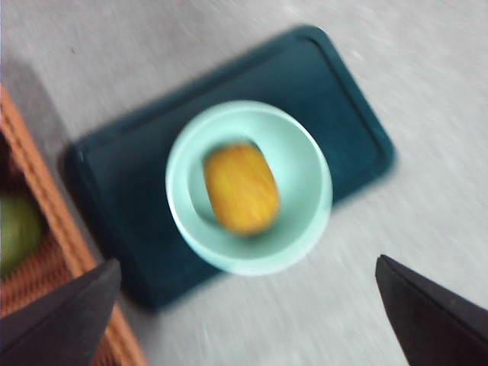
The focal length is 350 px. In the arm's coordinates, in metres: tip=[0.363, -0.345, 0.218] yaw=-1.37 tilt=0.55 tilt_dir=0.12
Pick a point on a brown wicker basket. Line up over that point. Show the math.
Brown wicker basket: at (48, 276)
Where the gripper would land: (243, 257)
Gap right in the picture: about -0.158 m
Gap up in the picture: about -0.014 m
Picture right, in the arm's axes = (cos(yaw), sin(yaw)) = (cos(-1.37), sin(-1.37)) = (0.199, -0.980)
Picture up, in the arm's axes = (-sin(yaw), cos(yaw)) = (0.980, 0.199)
Move = gap right * picture right + gap up * picture up = -0.158 * (0.199, -0.980) + (-0.014) * (0.980, 0.199) = (-0.045, 0.152) m
New position = tip + move = (0.363, -0.345) + (-0.045, 0.152) = (0.318, -0.193) m
Length of the move = sqrt((-0.045)^2 + 0.152^2) = 0.159 m
Lined up already (within 0.02 m)? 0.159 >= 0.02, so no
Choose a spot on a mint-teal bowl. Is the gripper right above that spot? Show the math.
Mint-teal bowl: at (295, 159)
Where the gripper would land: (243, 257)
Gap right in the picture: about 0.045 m
Gap up in the picture: about 0.079 m
Picture right, in the arm's axes = (cos(yaw), sin(yaw)) = (cos(-1.37), sin(-1.37)) = (0.199, -0.980)
Picture up, in the arm's axes = (-sin(yaw), cos(yaw)) = (0.980, 0.199)
Move = gap right * picture right + gap up * picture up = 0.045 * (0.199, -0.980) + 0.079 * (0.980, 0.199) = (0.086, -0.028) m
New position = tip + move = (0.363, -0.345) + (0.086, -0.028) = (0.449, -0.373) m
Length of the move = sqrt(0.086^2 + (-0.028)^2) = 0.090 m
Lined up (within 0.02 m)? 0.090 >= 0.02, so no
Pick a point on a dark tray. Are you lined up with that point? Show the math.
Dark tray: at (297, 74)
Where the gripper would land: (243, 257)
Gap right in the picture: about 0.054 m
Gap up in the picture: about 0.171 m
Picture right, in the arm's axes = (cos(yaw), sin(yaw)) = (cos(-1.37), sin(-1.37)) = (0.199, -0.980)
Picture up, in the arm's axes = (-sin(yaw), cos(yaw)) = (0.980, 0.199)
Move = gap right * picture right + gap up * picture up = 0.054 * (0.199, -0.980) + 0.171 * (0.980, 0.199) = (0.178, -0.019) m
New position = tip + move = (0.363, -0.345) + (0.178, -0.019) = (0.541, -0.364) m
Length of the move = sqrt(0.178^2 + (-0.019)^2) = 0.179 m
Lined up (within 0.02 m)? 0.179 >= 0.02, so no
